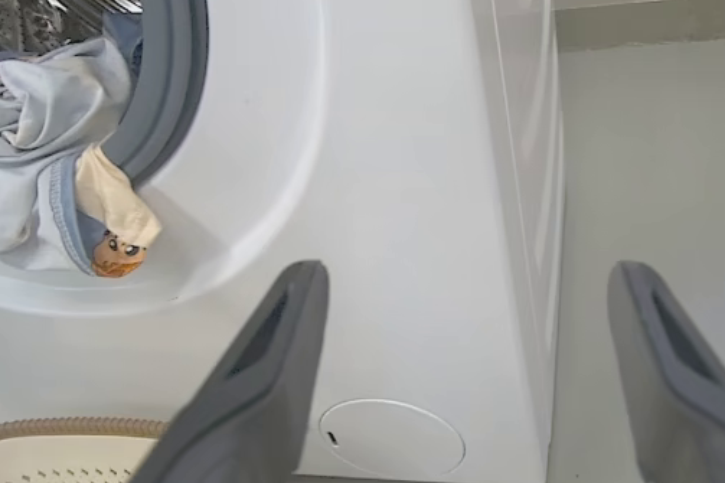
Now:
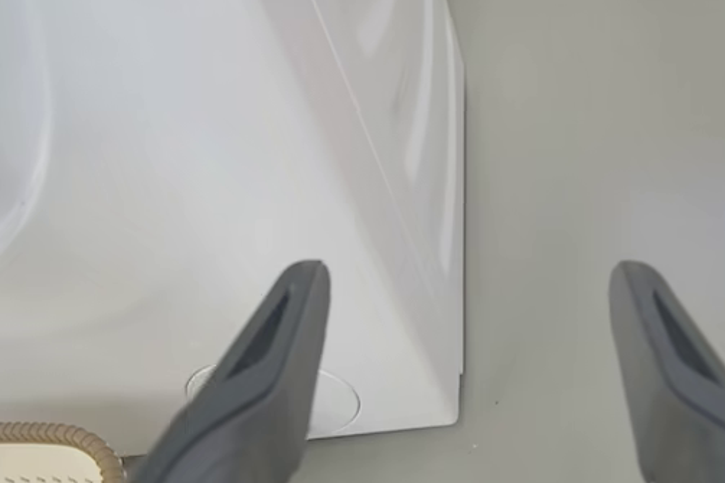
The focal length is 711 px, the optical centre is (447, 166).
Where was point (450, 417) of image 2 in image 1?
[539, 481]
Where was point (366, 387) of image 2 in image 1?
[473, 437]
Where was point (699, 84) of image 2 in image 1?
out of view
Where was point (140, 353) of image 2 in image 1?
hidden
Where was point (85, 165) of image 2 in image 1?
[314, 223]
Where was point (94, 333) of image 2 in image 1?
hidden
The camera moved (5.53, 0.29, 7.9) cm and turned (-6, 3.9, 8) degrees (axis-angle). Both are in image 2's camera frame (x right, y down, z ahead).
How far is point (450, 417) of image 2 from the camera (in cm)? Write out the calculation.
In image 1: (539, 481)
Lens distortion: small
With the camera's turn undone = (539, 481) rotated by (6, -3.9, -8) degrees = (524, 382)
Parallax in x = 524 - 450 = 74 px
Pixels from centre = 524 - 447 = 77 px
Depth = (focal length * move right - pixels from centre * move ahead) / parallax = (711 * 5.53 - 77 * 7.9) / 74 = (3931.83 - 608.3) / 74 = 3323.53 / 74 = 44.9 cm
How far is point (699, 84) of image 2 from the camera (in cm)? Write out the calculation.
In image 1: out of view, so can't triangulate
Depth by eye ≈ 63.8 cm
